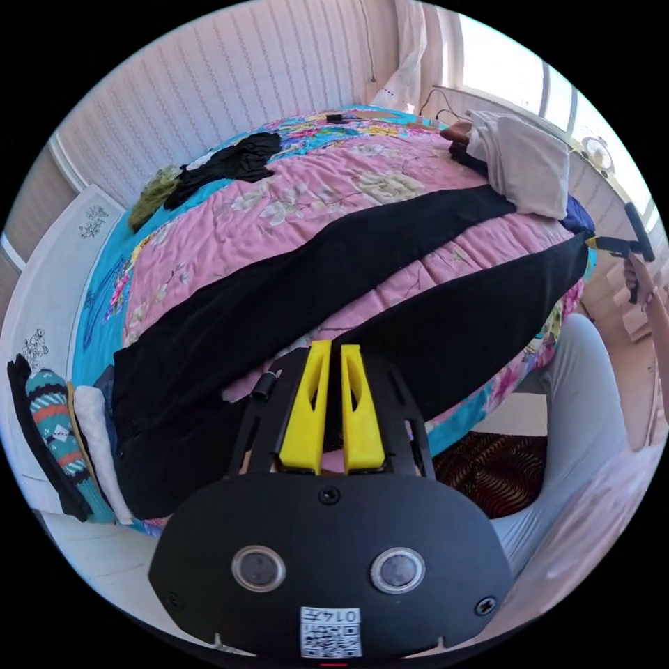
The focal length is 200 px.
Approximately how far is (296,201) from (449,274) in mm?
493

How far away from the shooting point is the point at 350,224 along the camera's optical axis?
15.84 inches

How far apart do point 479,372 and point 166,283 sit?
32.89 inches

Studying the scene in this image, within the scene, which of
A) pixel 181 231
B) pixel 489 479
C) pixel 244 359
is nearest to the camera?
pixel 244 359

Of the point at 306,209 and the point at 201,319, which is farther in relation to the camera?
the point at 306,209

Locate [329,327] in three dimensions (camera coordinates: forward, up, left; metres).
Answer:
(0.351, 0.025, 0.014)

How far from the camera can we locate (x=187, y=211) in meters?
0.626

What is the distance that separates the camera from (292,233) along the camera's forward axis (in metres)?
0.458

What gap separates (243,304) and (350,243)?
0.254m

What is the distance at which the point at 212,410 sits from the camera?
0.302m

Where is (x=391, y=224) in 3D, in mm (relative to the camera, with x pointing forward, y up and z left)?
(412, 280, -128)

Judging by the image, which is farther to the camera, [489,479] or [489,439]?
[489,439]

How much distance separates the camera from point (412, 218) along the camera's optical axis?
1.374 feet

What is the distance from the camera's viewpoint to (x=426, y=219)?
416 mm

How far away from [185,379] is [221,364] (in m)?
0.090

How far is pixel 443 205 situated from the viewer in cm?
42.6

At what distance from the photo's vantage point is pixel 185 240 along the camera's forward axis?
515mm

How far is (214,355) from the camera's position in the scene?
31.6 cm

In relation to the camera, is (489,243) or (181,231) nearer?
(489,243)

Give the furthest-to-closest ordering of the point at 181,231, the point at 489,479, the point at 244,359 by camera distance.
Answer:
the point at 181,231
the point at 489,479
the point at 244,359

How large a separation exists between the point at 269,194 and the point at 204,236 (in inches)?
10.32

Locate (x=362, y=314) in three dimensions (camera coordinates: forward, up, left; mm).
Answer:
(358, 49, -45)

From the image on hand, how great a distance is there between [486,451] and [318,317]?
0.746 metres
